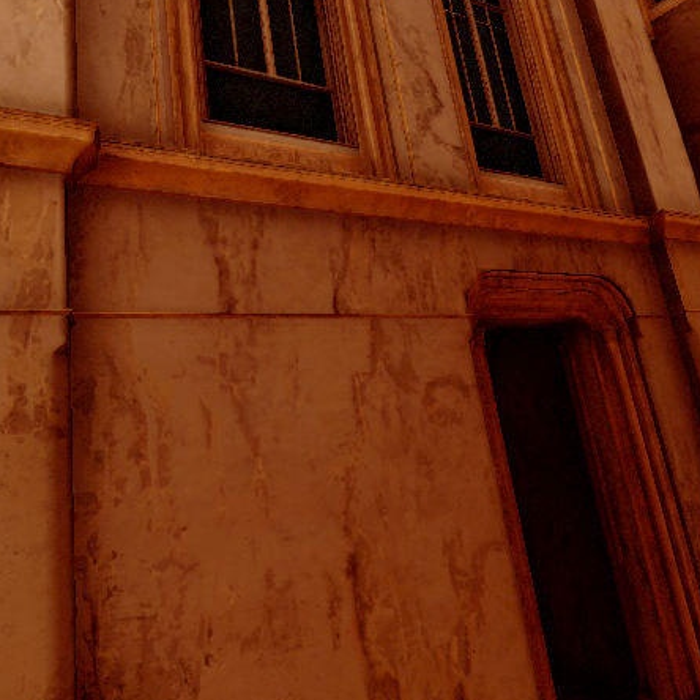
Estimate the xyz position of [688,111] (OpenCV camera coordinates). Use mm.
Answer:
(4212, -2963, 5895)

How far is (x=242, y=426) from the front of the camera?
2789 mm

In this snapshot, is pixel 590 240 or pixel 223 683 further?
pixel 590 240

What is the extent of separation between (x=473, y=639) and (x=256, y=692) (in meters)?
1.27

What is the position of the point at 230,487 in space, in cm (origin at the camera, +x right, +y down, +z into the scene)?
(-60, 72, 268)

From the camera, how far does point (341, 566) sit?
276 cm

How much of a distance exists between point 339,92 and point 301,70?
374 millimetres

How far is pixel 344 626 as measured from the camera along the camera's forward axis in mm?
2675

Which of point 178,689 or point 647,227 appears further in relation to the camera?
point 647,227

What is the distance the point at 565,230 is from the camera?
417cm

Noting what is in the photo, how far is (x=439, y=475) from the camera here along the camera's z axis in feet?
10.3

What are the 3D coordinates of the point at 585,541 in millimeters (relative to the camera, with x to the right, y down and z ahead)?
(2478, 2007, 5006)

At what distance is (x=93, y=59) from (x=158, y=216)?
101 centimetres

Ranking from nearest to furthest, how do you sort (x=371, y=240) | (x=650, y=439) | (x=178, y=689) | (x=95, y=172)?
(x=178, y=689), (x=95, y=172), (x=371, y=240), (x=650, y=439)

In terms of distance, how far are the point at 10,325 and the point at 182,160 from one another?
1.24 metres

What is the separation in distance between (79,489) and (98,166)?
1.66 meters

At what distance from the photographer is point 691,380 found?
4282 millimetres

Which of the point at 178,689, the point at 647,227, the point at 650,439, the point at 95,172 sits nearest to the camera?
the point at 178,689

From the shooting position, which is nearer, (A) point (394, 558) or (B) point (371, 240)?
(A) point (394, 558)

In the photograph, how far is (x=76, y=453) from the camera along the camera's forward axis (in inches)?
98.0

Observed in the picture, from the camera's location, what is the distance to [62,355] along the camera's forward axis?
2.47 metres

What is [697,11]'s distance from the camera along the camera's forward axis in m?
5.93

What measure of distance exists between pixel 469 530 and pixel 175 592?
1689 mm
